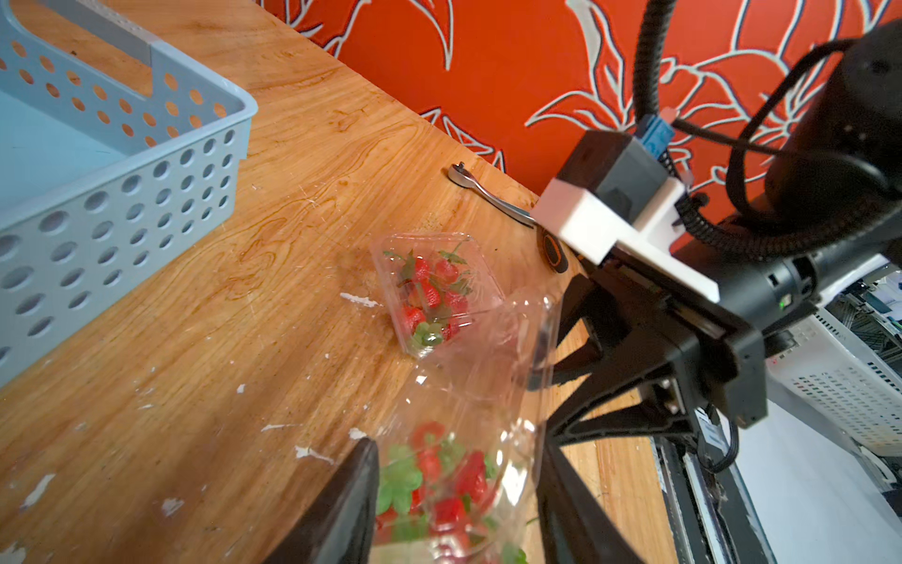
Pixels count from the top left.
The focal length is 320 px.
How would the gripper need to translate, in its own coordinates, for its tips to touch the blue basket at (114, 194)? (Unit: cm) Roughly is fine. 14 centimeters left, 6 centimeters up and 6 centimeters forward
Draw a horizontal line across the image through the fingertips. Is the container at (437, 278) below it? No
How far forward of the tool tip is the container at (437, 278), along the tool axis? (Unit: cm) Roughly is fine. 16 centimeters
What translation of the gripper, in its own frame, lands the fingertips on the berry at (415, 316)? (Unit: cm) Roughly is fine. 3 centimeters left, 4 centimeters down and 13 centimeters forward
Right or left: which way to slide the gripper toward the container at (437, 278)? Left
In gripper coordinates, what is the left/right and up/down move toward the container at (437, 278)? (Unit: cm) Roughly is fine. 2 centimeters left and 3 centimeters down
